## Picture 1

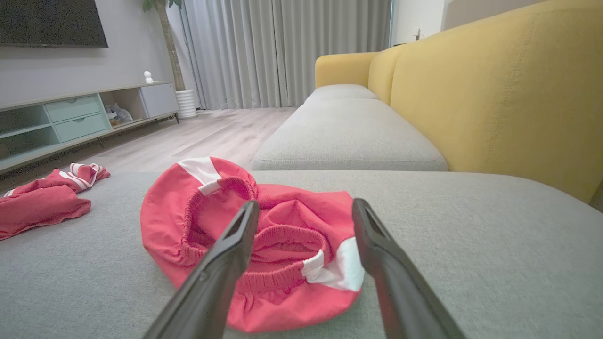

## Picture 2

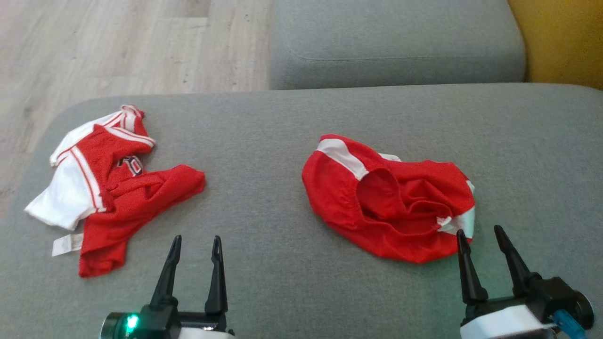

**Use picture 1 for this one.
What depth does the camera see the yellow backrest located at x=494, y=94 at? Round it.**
approximately 49 cm

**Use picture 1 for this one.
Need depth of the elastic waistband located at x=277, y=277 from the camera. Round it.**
approximately 18 cm

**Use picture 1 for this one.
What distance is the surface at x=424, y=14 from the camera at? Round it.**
approximately 176 cm

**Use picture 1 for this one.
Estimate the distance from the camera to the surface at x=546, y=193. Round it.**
approximately 36 cm

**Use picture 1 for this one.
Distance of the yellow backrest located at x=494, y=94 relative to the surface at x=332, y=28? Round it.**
approximately 325 cm

